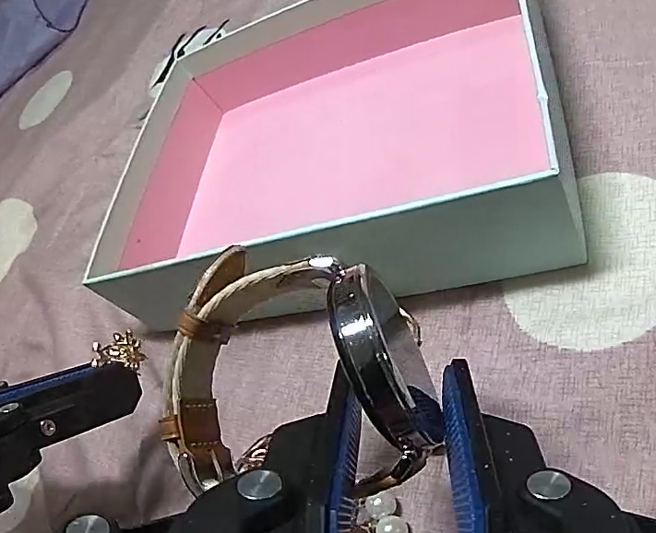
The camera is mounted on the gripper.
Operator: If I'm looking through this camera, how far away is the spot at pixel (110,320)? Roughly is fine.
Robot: 28 cm
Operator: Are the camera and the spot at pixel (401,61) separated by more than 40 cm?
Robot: no
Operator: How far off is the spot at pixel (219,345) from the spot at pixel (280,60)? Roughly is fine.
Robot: 22 cm
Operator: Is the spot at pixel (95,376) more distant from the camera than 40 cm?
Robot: no
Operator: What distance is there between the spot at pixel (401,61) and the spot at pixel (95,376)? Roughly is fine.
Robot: 21 cm
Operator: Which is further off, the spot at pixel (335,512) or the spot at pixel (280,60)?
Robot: the spot at pixel (280,60)
